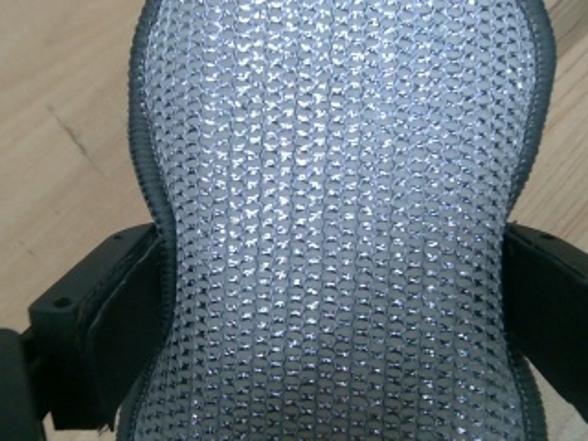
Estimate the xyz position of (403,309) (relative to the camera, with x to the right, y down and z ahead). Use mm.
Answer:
(22, 18, 81)

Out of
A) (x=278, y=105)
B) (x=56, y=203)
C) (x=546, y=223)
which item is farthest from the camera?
(x=56, y=203)

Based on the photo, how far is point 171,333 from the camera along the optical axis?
0.275 feet

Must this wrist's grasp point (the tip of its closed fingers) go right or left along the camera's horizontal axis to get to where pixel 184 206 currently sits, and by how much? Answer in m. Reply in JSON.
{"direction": "left", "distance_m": 0.029}

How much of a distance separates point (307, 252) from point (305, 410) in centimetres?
3.2

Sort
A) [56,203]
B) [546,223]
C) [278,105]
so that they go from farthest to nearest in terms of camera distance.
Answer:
[56,203] → [546,223] → [278,105]

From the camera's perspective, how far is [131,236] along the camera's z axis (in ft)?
0.274

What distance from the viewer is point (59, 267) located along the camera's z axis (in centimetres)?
16.0

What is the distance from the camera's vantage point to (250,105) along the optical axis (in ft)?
0.263

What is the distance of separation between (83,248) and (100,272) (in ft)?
0.342

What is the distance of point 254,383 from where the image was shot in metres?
0.081

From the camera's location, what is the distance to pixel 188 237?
3.24 inches

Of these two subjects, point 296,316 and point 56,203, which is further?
point 56,203

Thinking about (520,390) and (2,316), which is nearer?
(520,390)

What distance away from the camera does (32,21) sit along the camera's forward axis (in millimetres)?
181

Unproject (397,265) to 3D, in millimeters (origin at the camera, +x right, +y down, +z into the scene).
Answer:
(21, 9, 81)

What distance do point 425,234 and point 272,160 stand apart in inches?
1.34

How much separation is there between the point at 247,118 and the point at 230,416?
0.060 metres

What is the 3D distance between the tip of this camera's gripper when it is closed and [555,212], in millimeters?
91

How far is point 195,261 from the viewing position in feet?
0.269

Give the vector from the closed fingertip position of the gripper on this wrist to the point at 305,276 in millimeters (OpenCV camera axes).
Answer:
(-4, 4, -33)

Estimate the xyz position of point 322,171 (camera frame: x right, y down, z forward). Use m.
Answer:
(0.006, -0.010, 0.080)

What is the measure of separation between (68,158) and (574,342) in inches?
7.13

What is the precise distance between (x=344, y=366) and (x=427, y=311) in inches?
0.79

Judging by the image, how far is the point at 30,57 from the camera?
0.178 m

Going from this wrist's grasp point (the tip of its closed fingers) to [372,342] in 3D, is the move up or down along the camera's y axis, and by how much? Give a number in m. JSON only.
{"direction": "down", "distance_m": 0.017}

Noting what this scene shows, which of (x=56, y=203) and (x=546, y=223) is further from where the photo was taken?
(x=56, y=203)
